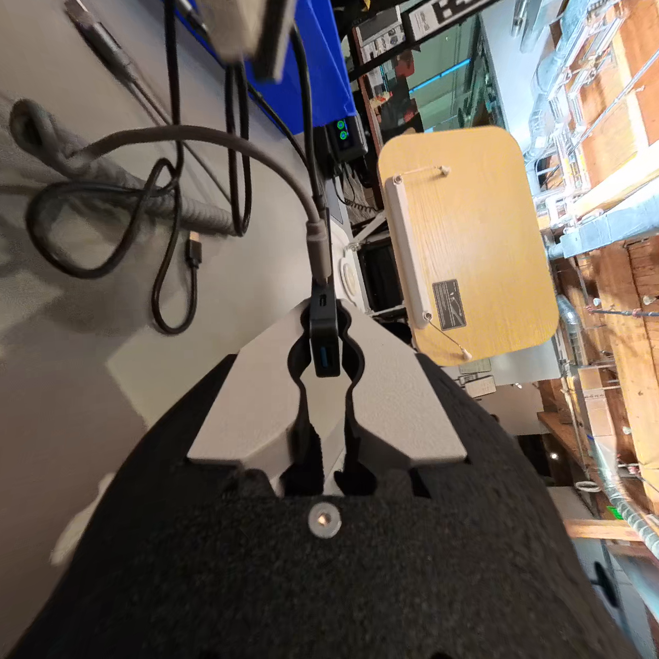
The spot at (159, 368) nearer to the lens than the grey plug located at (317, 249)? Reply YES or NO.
NO
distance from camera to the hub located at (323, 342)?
Roughly 10.3 centimeters from the viewpoint.
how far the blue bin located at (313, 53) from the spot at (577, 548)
They're about 746.1 centimeters apart.
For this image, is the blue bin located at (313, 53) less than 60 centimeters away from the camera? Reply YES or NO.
YES
